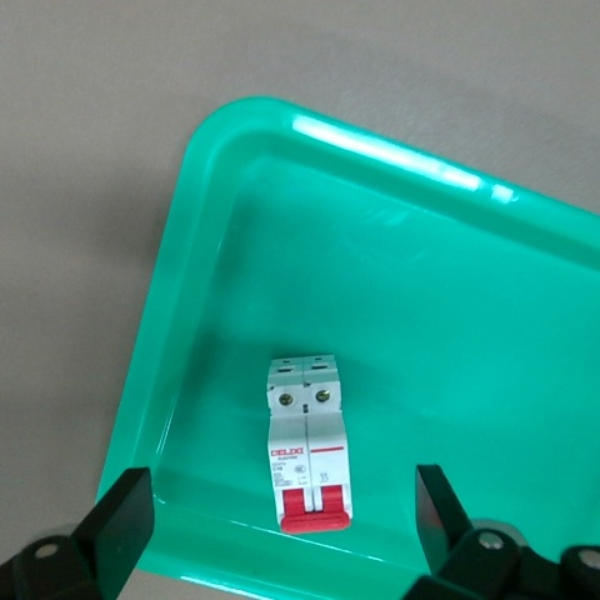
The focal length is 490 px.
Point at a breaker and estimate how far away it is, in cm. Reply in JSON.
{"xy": [308, 446], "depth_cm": 21.5}
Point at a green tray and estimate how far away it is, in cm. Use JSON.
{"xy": [519, 338], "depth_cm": 27.0}
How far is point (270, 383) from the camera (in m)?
0.24
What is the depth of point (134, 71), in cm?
23.2
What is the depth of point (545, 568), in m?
0.10
